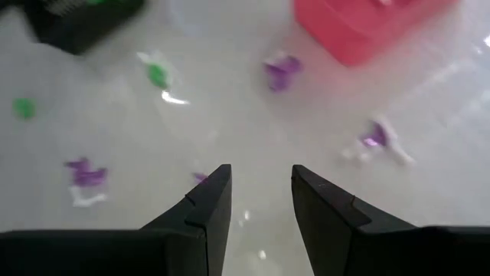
If one sentence says the pink bin at (x=347, y=24) is not left of centre and another says the pink bin at (x=347, y=24) is not right of centre, which sentence is correct, the second or the first?
the first
Between the pink bin at (x=347, y=24) and the image centre, which has the larger pixel x-coordinate, the centre or the object?
the object
Someone directly behind the camera, looking where it looks, wants to face the black basket at (x=70, y=23). Should they turn right or left?
left
